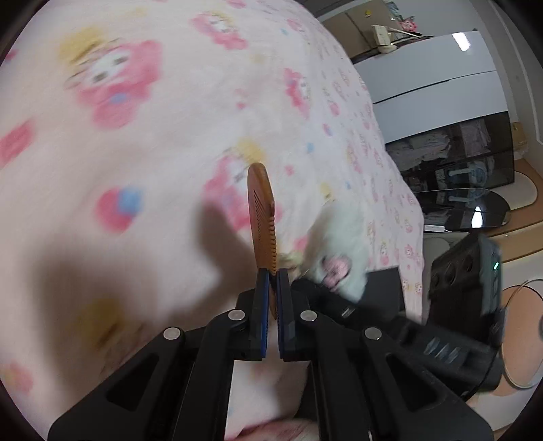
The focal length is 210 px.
<question>Camera distance of the point at x=301, y=235? In millimeters, please. Leave out the unit.</question>
<answer>241</answer>
<question>Camera-to-point at x=179, y=121 range? In millimeters, please. Leave out the unit.</question>
<answer>135</answer>
<question>Where along the depth axis is the point at x=114, y=98, counting from the camera? In millimeters, please. Leave out the unit.</question>
<answer>93</answer>
<question>What's the depth to the point at x=208, y=184? In millimeters, please. Leave out the unit.</question>
<answer>153</answer>
<question>please estimate depth for the point at x=361, y=138
In millimeters, please. Leave out the unit.</question>
<answer>579</answer>
<question>Which of the point at x=343, y=67 and the point at x=253, y=66 is the camera farther from?</question>
<answer>point at x=343, y=67</answer>
